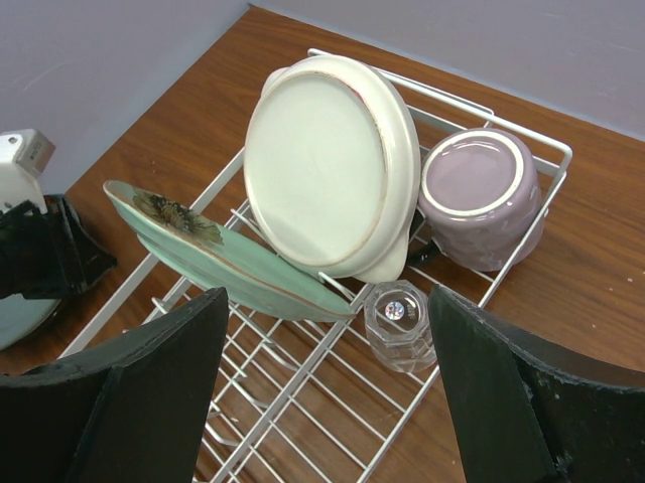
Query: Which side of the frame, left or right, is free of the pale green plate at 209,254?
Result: right
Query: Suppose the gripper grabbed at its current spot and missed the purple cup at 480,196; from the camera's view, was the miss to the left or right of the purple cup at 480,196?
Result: left
